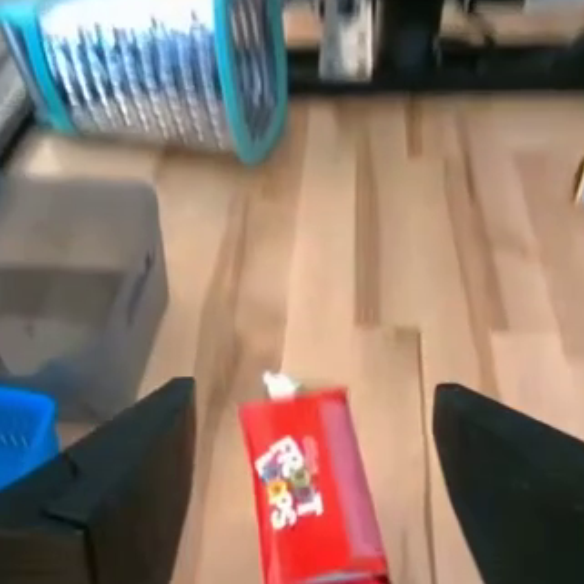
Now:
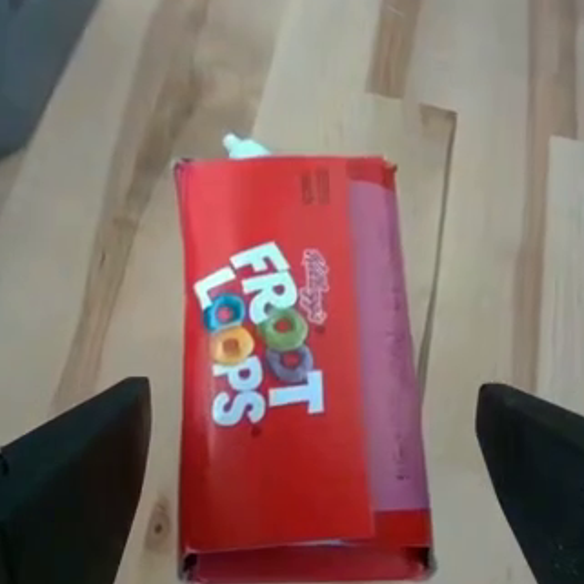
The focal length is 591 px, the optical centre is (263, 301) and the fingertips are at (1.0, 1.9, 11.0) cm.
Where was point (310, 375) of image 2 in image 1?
[314, 497]
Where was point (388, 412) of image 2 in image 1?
[355, 509]
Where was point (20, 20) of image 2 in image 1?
[132, 334]
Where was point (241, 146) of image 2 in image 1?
[274, 381]
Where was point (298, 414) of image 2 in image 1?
[311, 517]
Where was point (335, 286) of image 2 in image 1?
[321, 454]
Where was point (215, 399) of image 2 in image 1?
[272, 515]
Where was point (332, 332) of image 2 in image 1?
[322, 475]
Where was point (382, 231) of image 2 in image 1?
[342, 424]
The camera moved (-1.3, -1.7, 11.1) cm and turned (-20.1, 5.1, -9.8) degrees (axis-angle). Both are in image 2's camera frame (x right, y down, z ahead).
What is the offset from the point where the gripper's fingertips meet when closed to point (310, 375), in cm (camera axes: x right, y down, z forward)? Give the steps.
Match in image 1: (314, 497)
Lens distortion: small
With the camera's turn undone = (314, 497) rotated by (20.1, -5.1, 9.8) degrees = (245, 285)
Parallax in y = 285 - 375 = -90 px
Pixels from centre = 285 - 301 = -16 px
Depth = (focal length × move down - pixels from centre × move ahead) / parallax = (591 × (-1.7) - (-16) × 11.1) / (-90) = (-1004.7 - (-177.6)) / (-90) = -827.1 / (-90) = 9.2 cm
Right of the camera = (x - centre x) × depth / focal length = (310 - 263) × 9.2 / 591 = 0.7 cm
Down from the camera = (y - centre y) × depth / focal length = (375 - 301) × 9.2 / 591 = 1.2 cm
From the fingertips = (right, down, depth) - fingertips = (0.7, 1.2, 9.2) - (1.0, 1.9, 11.0) = (-0.3, -0.7, -1.8) cm
Between the fingers? maybe
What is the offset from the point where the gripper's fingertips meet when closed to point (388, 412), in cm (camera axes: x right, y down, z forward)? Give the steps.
Match in image 1: (355, 509)
Lens distortion: small
With the camera's turn undone = (355, 509) rotated by (20.1, -5.1, 9.8) degrees = (281, 301)
Parallax in y = 301 - 412 = -111 px
Pixels from centre = 301 - 301 = 0 px
Depth = (focal length × move down - pixels from centre × move ahead) / parallax = (591 × (-1.7) - 0 × 11.1) / (-111) = (-1004.7 - 0) / (-111) = -1004.7 / (-111) = 9.1 cm
Right of the camera = (x - centre x) × depth / focal length = (388 - 263) × 9.1 / 591 = 1.9 cm
Down from the camera = (y - centre y) × depth / focal length = (412 - 301) × 9.1 / 591 = 1.7 cm
From the fingertips = (right, down, depth) - fingertips = (1.9, 1.7, 9.1) - (1.0, 1.9, 11.0) = (0.9, -0.2, -1.9) cm
Between the fingers? yes
